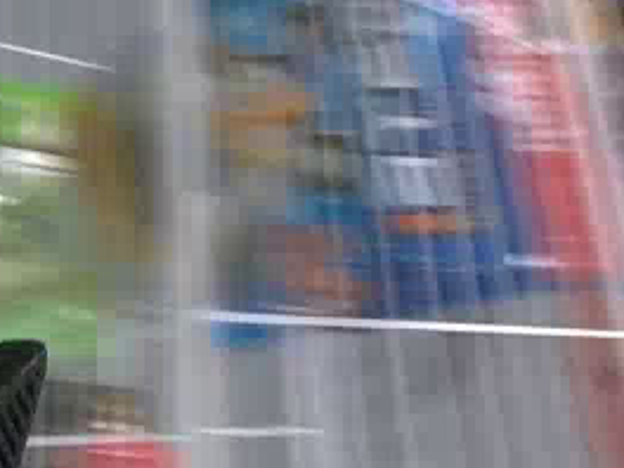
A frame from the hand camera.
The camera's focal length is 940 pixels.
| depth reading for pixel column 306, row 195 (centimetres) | 49.2 |
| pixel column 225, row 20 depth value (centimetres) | 53.2 |
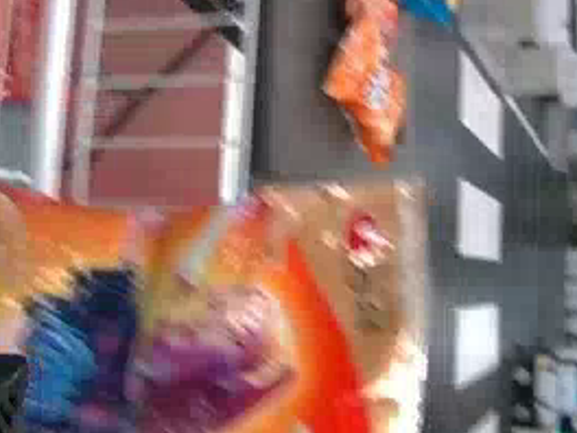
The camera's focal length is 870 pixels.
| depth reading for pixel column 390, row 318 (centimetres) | 30.3 |
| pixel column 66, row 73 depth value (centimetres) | 41.3 |
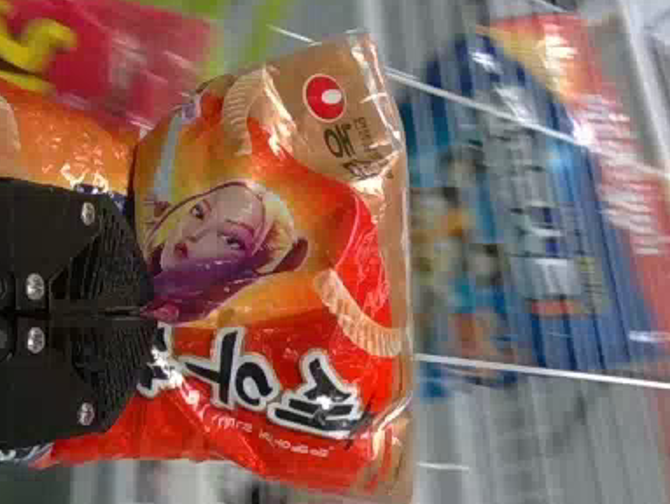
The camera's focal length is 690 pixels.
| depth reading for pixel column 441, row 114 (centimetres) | 53.1 |
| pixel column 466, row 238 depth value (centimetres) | 49.2 |
